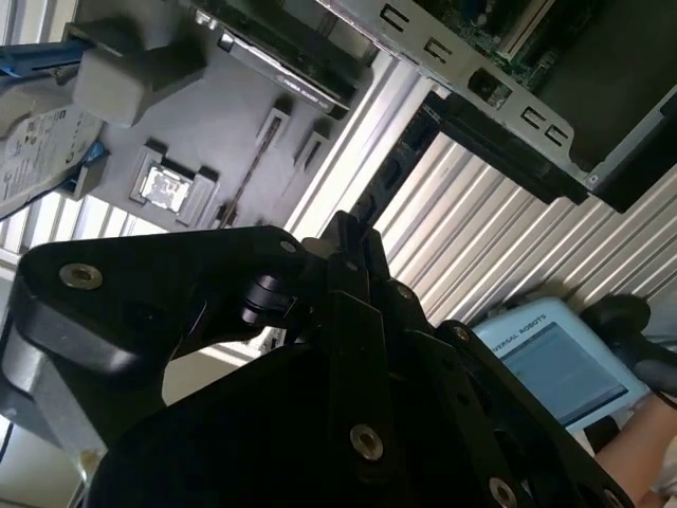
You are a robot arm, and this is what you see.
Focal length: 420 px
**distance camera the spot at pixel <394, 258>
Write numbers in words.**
four hundred nineteen millimetres

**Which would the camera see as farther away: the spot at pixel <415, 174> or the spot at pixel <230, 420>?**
the spot at pixel <415, 174>

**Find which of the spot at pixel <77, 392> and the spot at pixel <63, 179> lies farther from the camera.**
the spot at pixel <63, 179>

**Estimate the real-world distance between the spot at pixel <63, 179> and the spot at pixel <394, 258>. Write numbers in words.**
two hundred ninety-one millimetres

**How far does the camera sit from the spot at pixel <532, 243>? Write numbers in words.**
four hundred fifteen millimetres

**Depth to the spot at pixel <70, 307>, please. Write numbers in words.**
sixty-five millimetres

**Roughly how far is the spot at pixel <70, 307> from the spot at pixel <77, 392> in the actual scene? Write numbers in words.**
thirteen millimetres

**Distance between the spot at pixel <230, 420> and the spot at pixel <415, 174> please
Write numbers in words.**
three hundred thirty-five millimetres

